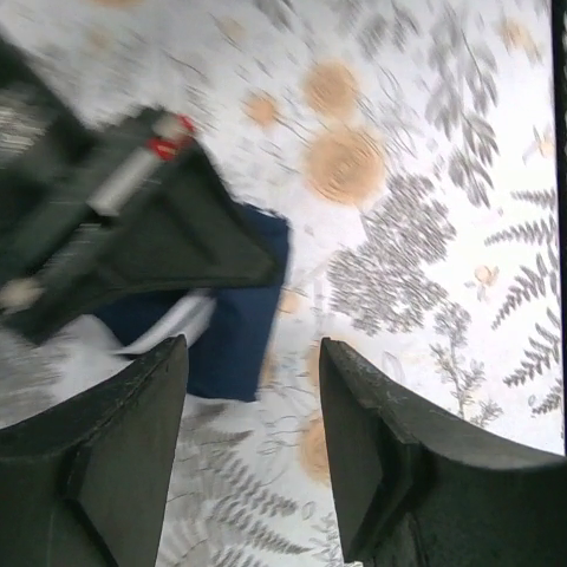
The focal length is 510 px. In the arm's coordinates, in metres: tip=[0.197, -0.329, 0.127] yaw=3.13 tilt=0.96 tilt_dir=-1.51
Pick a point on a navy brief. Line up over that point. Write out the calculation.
Navy brief: at (236, 331)
Spot straight below the gripper: (272, 342)
Offset right in the image ≈ -0.018 m
Offset up in the image ≈ 0.007 m
Image right, in the arm's axes = (cos(yaw), sin(yaw)) = (cos(3.13), sin(3.13)) = (-1.000, 0.012)
Image up, in the arm's axes = (-sin(yaw), cos(yaw)) = (-0.012, -1.000)
Move = offset right * image right + offset up * image up = -0.018 * (-1.000, 0.012) + 0.007 * (-0.012, -1.000) = (0.018, -0.007) m
Goal = tip + move = (0.197, -0.329) + (0.018, -0.007) = (0.215, -0.336) m
Distance to move = sqrt(0.018^2 + (-0.007)^2) = 0.019 m
Already lined up (within 0.02 m)? 0.019 < 0.02, so yes
